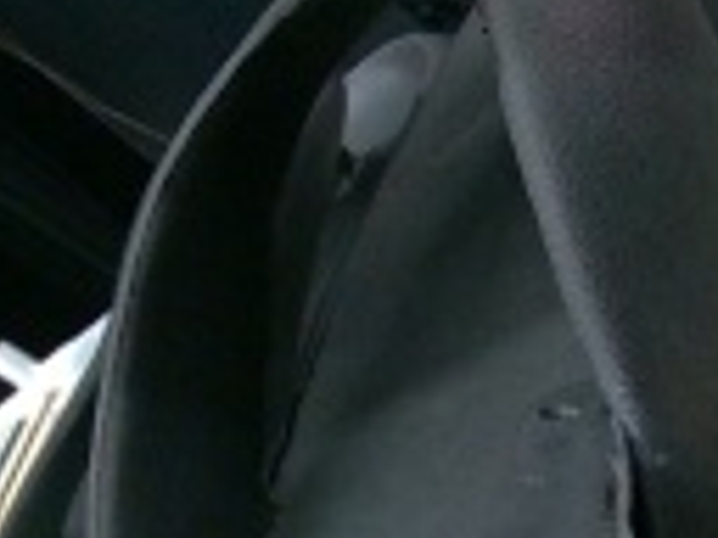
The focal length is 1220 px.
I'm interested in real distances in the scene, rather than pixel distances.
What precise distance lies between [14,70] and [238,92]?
149.6cm

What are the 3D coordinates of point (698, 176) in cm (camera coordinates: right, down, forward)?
(2.7, -0.8, 9.8)

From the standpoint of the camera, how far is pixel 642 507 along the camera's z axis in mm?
82

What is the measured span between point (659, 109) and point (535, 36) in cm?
1.2

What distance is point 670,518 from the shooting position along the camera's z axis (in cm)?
8.1

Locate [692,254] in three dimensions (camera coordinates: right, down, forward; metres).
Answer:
(0.026, -0.001, 0.093)

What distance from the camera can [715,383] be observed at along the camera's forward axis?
87 mm

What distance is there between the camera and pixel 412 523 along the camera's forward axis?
0.168 m

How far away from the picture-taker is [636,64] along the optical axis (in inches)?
4.12

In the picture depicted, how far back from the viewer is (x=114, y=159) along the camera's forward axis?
1.670 metres

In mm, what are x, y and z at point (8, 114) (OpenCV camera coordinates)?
(-398, -177, 1625)

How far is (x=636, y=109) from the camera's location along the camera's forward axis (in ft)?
0.327

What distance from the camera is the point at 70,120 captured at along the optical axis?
1.656 metres

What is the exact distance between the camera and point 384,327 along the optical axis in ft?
0.650
